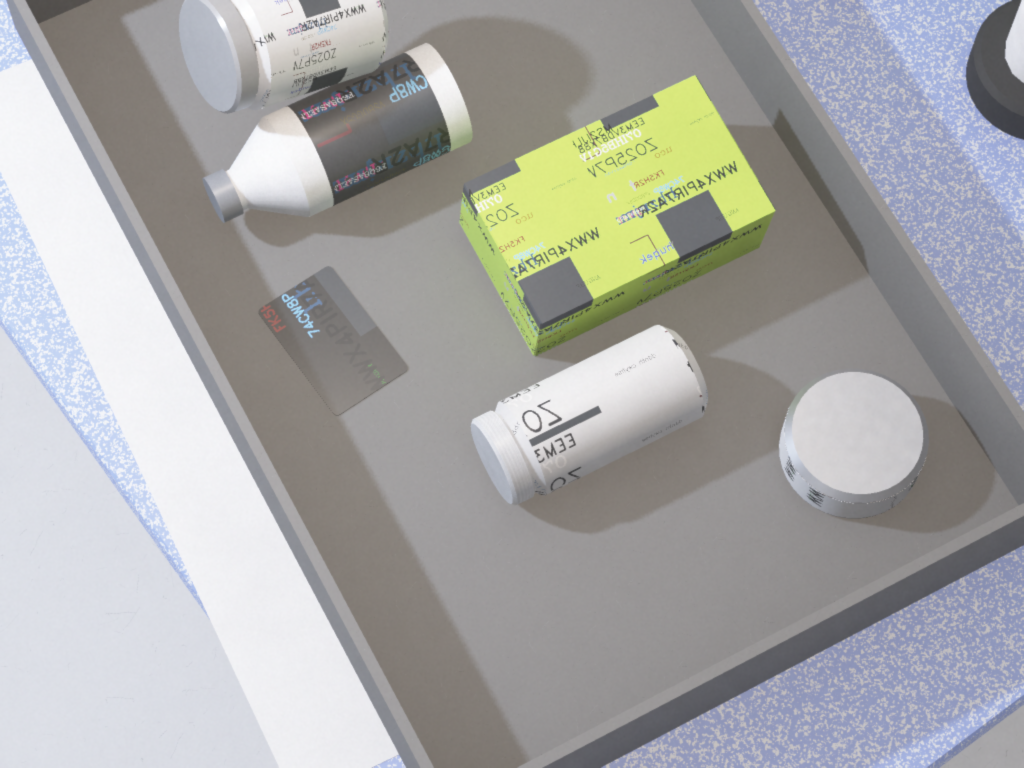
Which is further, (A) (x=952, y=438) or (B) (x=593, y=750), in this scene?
(A) (x=952, y=438)

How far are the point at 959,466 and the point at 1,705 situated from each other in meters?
1.00

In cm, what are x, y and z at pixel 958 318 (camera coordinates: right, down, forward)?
(25.9, -3.8, 145.4)

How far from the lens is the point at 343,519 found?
4.846 feet

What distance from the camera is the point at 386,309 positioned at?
60.24 inches

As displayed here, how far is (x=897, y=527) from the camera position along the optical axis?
148.0 cm

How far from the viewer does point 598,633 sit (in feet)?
4.76

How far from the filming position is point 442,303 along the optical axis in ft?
5.03

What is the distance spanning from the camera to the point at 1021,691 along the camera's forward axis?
4.742ft

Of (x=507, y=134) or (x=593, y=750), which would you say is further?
(x=507, y=134)

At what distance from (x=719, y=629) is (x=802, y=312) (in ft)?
0.69

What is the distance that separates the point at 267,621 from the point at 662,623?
23.0cm

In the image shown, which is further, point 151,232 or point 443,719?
point 151,232

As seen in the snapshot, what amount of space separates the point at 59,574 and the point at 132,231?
0.78 meters

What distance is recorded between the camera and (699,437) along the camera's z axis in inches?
59.07

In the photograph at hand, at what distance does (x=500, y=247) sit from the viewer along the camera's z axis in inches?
58.01

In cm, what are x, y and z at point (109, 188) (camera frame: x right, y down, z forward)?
(-24.1, -11.7, 150.1)

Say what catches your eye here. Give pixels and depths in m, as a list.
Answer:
- box [615, 215]: 1.484 m
- card [333, 340]: 1.521 m
